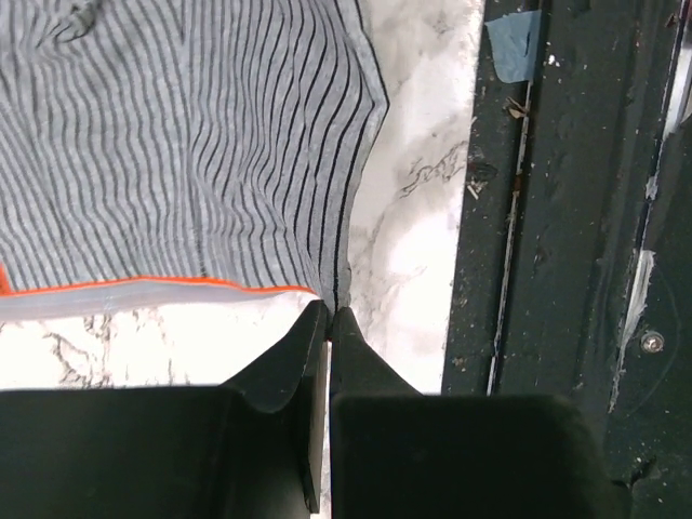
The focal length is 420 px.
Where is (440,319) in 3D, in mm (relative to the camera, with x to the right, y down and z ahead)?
(50, 30, 229)

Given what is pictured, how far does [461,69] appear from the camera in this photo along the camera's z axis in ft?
0.67

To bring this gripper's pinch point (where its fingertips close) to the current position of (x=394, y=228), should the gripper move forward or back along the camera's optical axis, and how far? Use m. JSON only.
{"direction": "forward", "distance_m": 0.071}

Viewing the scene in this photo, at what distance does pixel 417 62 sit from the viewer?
0.666ft

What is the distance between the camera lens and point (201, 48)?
20.3cm

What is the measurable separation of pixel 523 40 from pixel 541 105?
35mm

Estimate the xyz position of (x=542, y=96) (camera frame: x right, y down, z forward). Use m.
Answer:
(0.095, -0.082, 0.206)

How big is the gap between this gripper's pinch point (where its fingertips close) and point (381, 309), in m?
0.08

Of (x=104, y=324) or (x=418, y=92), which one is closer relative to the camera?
(x=418, y=92)

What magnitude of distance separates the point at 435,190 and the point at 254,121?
9.5 cm

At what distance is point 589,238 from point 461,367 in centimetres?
9.7

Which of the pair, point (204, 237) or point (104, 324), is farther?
point (104, 324)

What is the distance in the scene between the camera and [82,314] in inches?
9.40

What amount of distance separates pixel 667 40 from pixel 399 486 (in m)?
0.25

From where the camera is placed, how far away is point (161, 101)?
209 mm

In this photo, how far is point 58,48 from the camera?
209 millimetres

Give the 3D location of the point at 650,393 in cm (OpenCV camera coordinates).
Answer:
(16.5, 7.0, 22.9)

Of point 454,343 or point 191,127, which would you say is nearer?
point 191,127

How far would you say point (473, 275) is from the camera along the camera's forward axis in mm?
230

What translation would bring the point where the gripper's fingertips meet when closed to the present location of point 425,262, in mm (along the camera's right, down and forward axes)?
(47, -20, 74)

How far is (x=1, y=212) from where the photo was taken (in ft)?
0.74

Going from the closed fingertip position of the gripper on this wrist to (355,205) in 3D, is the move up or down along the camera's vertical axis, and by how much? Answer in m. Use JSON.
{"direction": "up", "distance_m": 0.049}

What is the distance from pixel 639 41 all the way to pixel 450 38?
0.09 m

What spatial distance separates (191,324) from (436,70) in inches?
7.30

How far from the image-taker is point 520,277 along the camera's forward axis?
8.84 inches
